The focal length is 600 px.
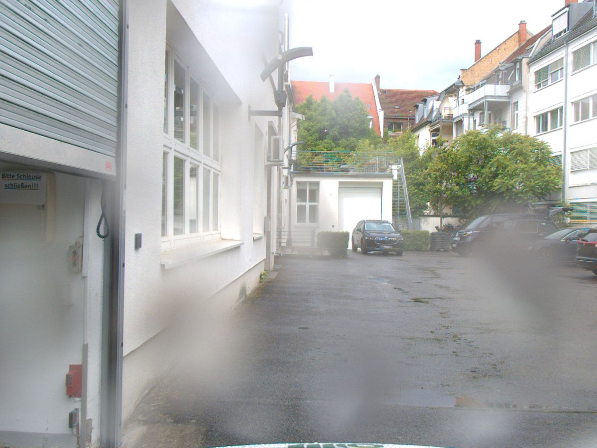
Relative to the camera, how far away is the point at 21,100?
100 inches

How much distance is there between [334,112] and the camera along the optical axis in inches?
2487

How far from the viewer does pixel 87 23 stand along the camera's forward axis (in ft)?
10.3

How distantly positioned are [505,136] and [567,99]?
171 inches

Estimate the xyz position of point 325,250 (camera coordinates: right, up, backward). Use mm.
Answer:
(970, -907, -21870)

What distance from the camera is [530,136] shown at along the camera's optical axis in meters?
44.2

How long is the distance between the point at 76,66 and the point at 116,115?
67 cm

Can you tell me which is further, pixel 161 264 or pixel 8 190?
pixel 161 264

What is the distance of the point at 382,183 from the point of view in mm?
33712

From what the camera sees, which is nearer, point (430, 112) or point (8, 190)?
point (8, 190)

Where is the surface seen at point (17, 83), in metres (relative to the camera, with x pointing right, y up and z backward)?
(-1.15, 0.55, -2.47)

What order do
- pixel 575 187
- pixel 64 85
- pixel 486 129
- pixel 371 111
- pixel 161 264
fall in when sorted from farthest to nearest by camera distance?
pixel 371 111 → pixel 486 129 → pixel 575 187 → pixel 161 264 → pixel 64 85

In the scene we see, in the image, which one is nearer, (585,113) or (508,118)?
(585,113)

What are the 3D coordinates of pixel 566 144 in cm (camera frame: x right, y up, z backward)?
(1744, 491, -3900)

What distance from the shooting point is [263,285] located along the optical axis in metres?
12.7

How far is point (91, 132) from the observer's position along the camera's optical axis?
3.34 m

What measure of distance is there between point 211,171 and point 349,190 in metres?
25.5

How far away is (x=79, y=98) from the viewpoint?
126 inches

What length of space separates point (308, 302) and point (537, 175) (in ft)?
99.0

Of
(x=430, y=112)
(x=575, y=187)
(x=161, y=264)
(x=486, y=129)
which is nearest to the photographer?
(x=161, y=264)

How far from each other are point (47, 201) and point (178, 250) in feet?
9.43

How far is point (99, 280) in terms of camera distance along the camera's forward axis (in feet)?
12.6

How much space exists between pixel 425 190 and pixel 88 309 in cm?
3667
